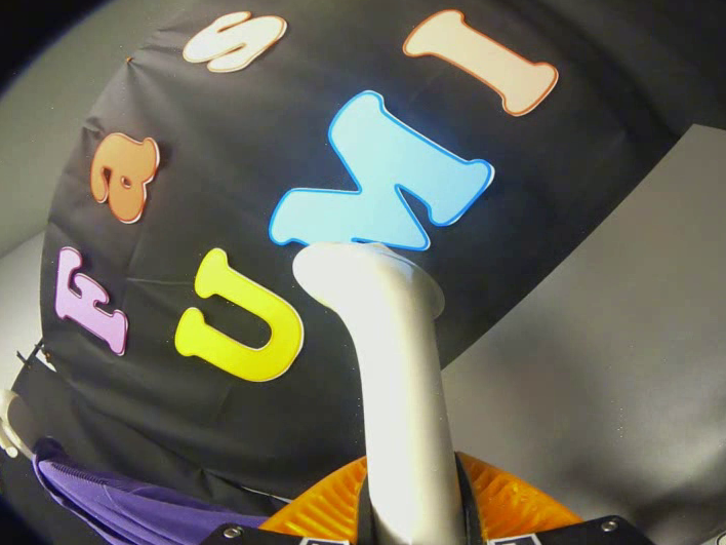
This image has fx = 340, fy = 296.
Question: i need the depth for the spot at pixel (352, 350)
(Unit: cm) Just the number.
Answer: 73.1

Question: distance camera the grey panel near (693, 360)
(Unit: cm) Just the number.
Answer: 12.1

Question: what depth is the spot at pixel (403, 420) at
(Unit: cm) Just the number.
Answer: 10.3

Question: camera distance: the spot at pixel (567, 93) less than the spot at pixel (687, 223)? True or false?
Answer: false

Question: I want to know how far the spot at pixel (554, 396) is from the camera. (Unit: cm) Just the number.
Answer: 20.5

